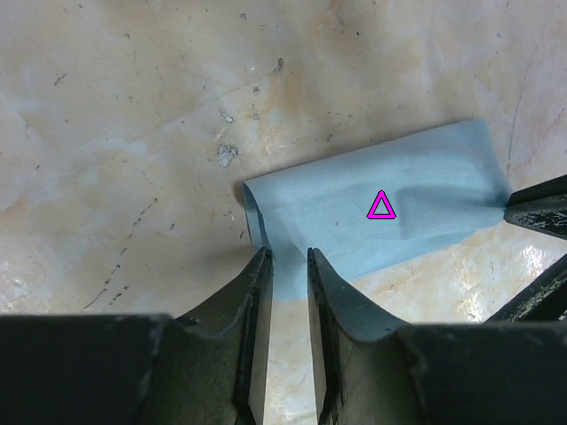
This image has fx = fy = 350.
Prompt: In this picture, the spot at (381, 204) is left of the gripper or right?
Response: right

